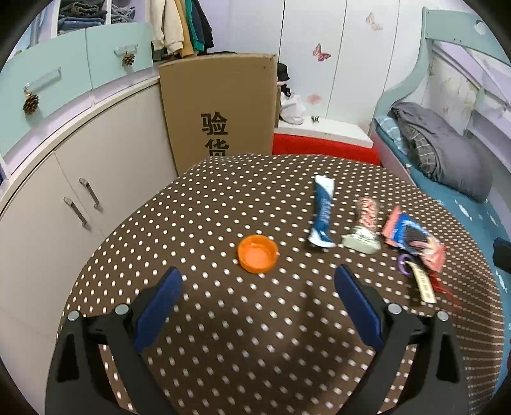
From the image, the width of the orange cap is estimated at 33 millimeters.
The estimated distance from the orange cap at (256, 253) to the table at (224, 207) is 64 millimeters.
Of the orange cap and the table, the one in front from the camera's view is the orange cap.
